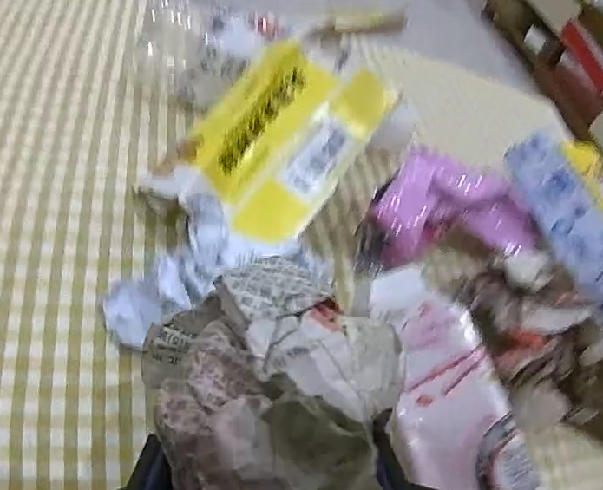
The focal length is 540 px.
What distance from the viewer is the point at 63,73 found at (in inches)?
11.27

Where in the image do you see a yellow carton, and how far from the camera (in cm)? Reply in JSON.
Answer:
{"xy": [291, 150], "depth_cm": 23.6}

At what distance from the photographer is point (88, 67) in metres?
0.296

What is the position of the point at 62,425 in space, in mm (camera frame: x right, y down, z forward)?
(-87, 64, 171)

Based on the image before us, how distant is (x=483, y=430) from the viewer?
172mm

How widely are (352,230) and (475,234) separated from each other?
0.069 m

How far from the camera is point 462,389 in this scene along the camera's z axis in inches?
6.96

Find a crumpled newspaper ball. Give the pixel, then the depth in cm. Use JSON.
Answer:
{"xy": [272, 394], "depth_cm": 9.6}

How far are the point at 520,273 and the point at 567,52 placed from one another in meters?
1.712

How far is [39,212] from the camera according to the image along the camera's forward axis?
22.3cm

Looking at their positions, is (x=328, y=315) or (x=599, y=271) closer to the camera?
(x=328, y=315)

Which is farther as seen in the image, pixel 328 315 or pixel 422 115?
pixel 422 115

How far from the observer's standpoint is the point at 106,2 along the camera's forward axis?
350 mm

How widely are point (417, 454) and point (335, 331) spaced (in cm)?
9.5

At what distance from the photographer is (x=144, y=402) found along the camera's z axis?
18.9 centimetres

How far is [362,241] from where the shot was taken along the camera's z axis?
26.9 cm

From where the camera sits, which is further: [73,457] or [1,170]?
[1,170]

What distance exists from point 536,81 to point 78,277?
6.318 feet

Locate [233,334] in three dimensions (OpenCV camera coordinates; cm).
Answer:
(-1.4, 1.8, 10.7)
